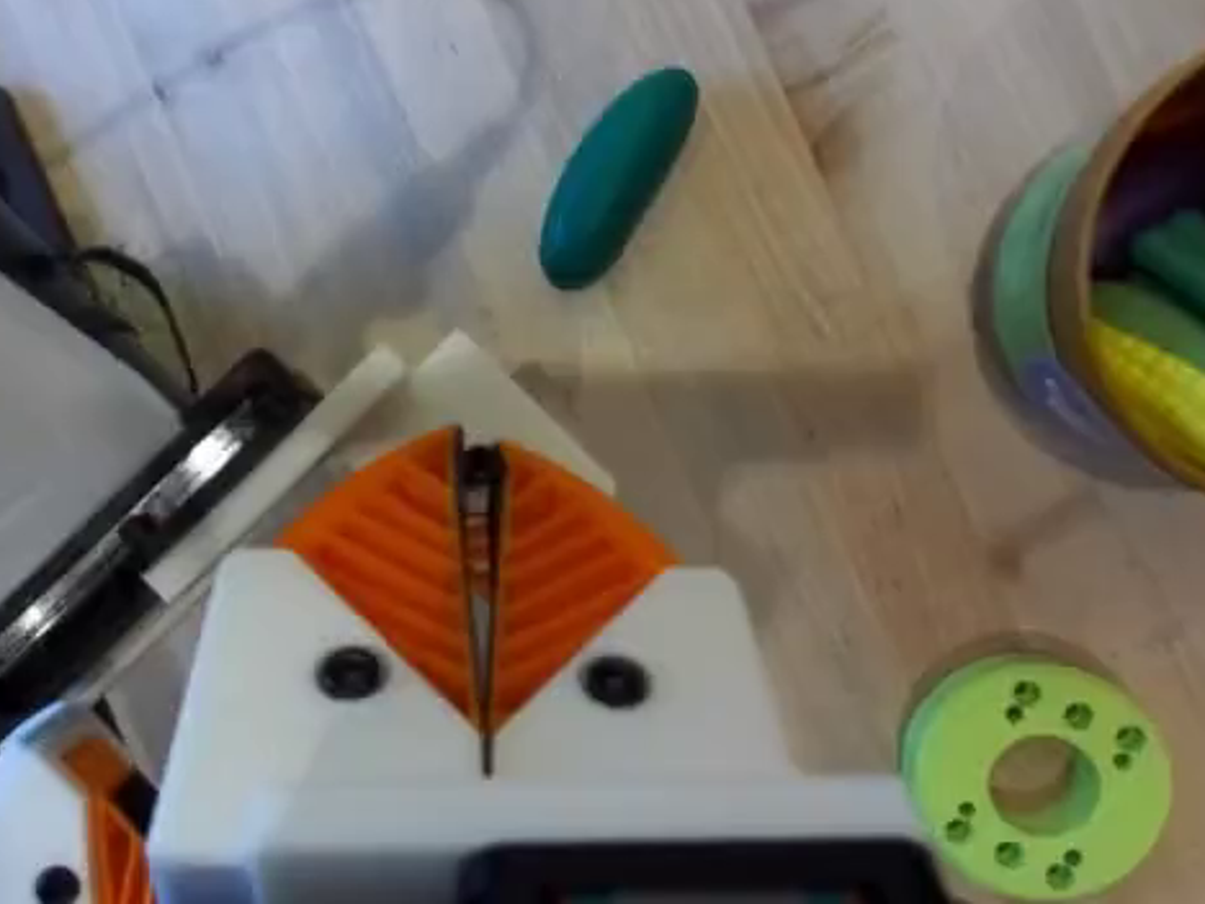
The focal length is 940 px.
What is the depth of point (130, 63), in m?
0.392
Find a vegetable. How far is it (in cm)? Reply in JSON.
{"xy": [616, 176], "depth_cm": 34.1}
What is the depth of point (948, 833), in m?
0.353
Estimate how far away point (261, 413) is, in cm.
19.6
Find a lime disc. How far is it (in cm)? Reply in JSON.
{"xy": [1031, 755], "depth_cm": 35.9}
